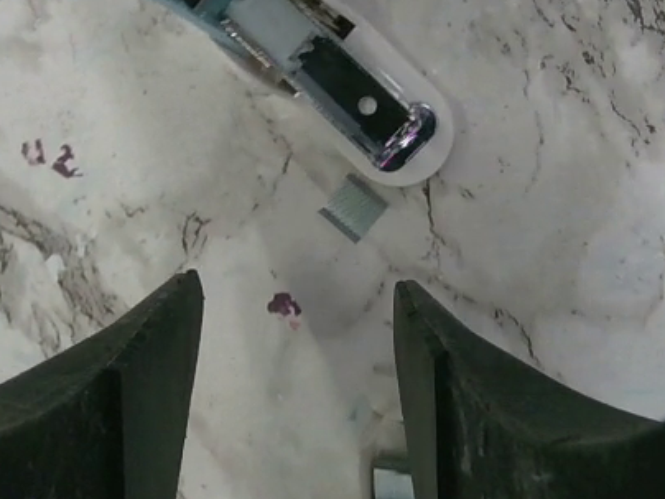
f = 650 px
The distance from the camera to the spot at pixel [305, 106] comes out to 16.1 centimetres.
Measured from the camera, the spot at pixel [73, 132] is 18.9 centimetres away.
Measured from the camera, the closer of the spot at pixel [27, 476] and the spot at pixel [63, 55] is the spot at pixel [27, 476].
